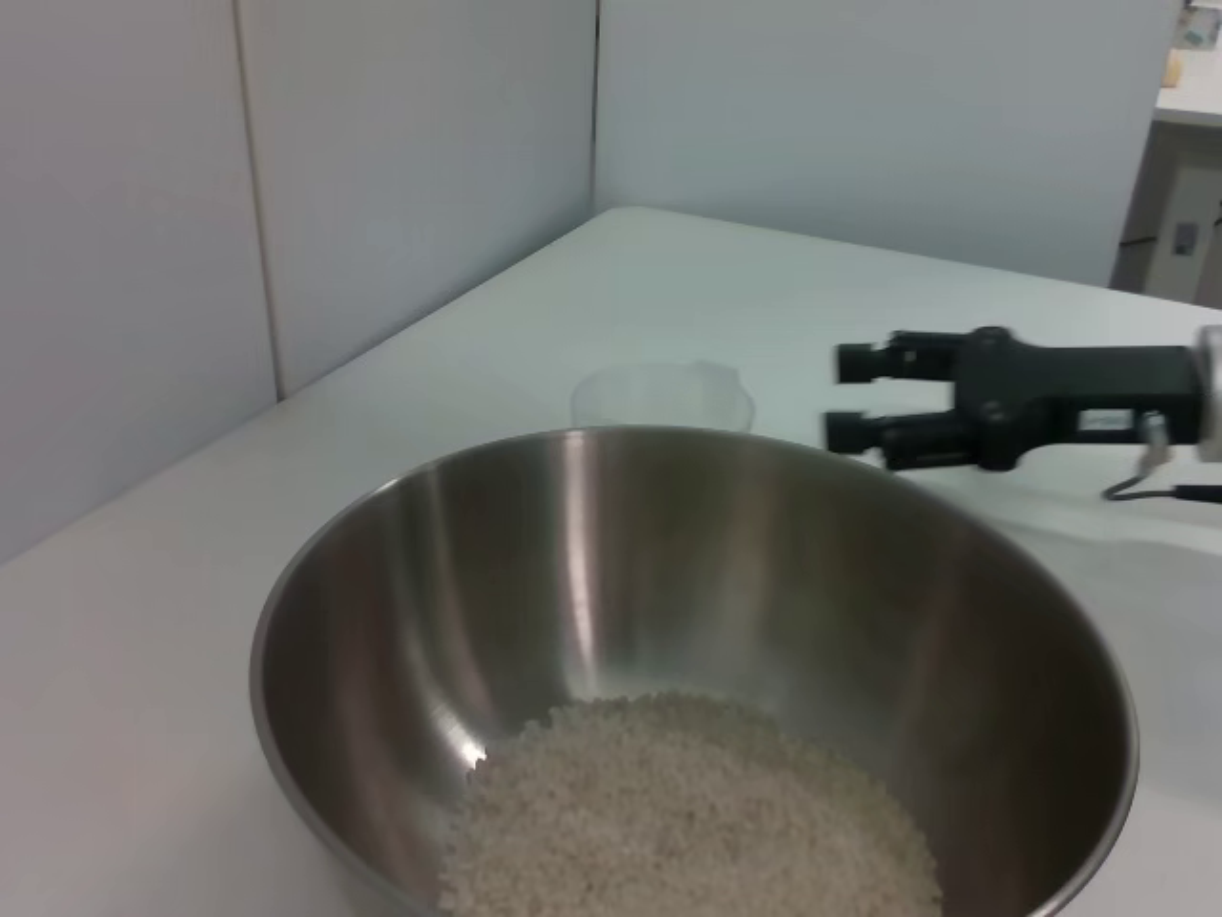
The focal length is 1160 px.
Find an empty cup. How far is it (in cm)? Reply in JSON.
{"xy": [663, 400], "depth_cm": 61.1}
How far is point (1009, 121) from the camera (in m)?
0.794
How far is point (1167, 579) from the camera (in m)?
0.484
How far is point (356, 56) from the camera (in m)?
0.582
